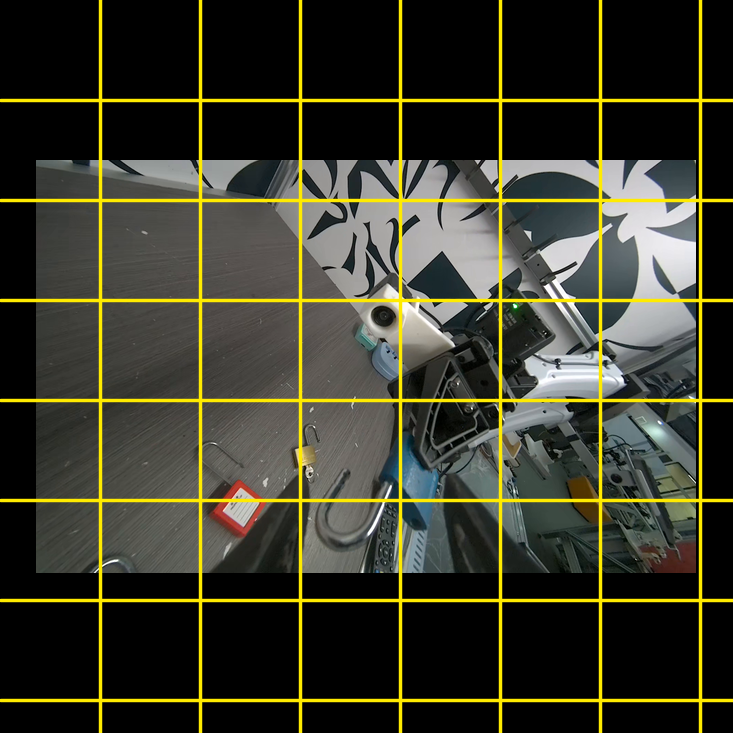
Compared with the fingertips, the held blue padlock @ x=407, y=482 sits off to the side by 0.019 metres right.
